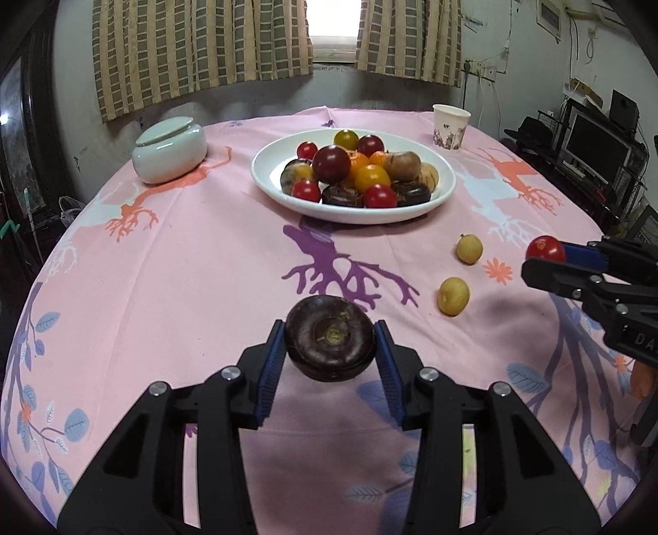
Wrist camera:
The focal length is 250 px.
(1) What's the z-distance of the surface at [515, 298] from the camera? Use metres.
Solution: 0.182 m.
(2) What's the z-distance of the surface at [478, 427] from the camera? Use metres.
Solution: 0.061 m.
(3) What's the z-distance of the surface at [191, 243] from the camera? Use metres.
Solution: 0.227 m.
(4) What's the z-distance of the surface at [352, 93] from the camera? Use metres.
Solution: 0.880 m.
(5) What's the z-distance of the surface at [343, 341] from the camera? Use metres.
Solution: 0.104 m.
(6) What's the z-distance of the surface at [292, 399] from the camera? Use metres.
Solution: 0.135 m.
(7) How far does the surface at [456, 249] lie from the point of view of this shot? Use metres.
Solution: 0.228 m.
